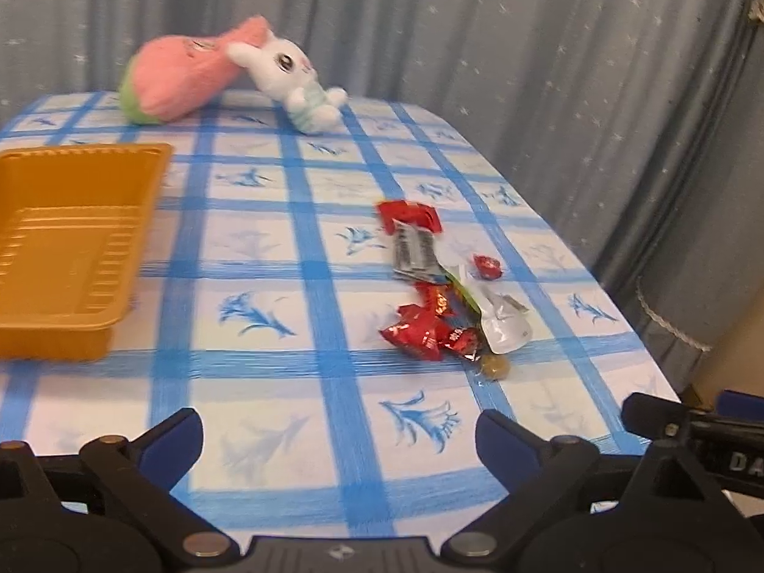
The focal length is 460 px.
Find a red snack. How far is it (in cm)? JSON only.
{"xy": [421, 216], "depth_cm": 48.0}
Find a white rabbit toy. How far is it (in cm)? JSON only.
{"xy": [279, 67], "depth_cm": 56.1}
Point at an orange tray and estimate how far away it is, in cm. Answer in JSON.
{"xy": [28, 268], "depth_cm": 34.8}
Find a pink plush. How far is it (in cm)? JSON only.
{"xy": [174, 73], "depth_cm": 54.1}
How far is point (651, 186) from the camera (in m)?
1.145
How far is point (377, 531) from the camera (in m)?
0.243
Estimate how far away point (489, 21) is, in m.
0.799
